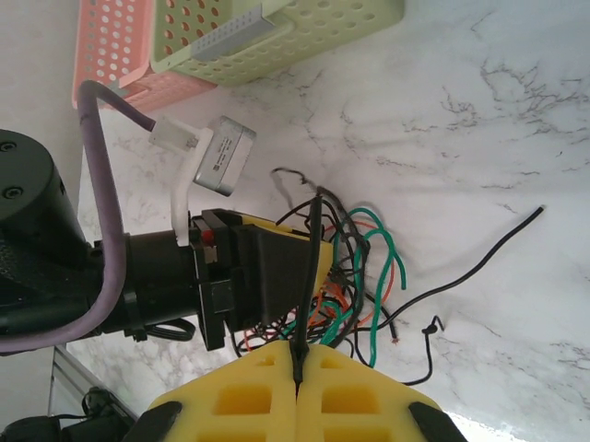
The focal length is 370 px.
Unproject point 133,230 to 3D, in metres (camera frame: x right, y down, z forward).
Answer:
(-0.229, 0.010, 0.514)

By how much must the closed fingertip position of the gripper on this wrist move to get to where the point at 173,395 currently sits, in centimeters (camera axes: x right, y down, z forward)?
(-2.3, -0.4, -2.7)

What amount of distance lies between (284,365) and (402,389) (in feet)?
0.080

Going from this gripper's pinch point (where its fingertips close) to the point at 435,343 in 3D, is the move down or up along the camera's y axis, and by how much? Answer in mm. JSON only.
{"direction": "down", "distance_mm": 39}

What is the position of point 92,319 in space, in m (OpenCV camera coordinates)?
(-0.092, 0.044, 0.164)

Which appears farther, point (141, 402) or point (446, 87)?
point (141, 402)

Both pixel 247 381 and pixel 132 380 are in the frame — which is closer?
pixel 247 381

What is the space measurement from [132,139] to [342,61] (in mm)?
371

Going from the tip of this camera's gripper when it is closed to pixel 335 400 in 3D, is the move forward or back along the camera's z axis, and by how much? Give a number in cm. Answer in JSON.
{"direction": "back", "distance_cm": 2.1}

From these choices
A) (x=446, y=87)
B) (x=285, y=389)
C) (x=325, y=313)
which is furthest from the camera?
(x=325, y=313)

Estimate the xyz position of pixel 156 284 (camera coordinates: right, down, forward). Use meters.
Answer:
(-0.075, 0.033, 0.195)

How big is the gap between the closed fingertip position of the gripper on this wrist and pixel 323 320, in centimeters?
18.2

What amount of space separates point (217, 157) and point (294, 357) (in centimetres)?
15.0

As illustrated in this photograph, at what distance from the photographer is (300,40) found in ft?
0.901

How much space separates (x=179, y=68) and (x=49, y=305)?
23.5 cm

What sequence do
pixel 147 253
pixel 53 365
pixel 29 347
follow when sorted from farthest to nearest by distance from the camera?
pixel 53 365 > pixel 147 253 > pixel 29 347

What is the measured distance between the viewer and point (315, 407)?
63mm

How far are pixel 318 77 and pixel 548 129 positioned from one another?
0.174 metres

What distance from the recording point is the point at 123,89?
380 mm

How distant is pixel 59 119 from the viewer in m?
0.699

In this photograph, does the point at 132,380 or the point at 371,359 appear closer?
the point at 371,359

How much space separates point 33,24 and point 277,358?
852 mm

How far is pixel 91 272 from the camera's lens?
17.9 cm

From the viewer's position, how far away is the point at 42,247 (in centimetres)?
14.6

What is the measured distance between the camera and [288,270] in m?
0.216

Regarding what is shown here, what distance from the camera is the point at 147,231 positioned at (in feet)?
1.590

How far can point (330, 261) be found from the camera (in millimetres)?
253
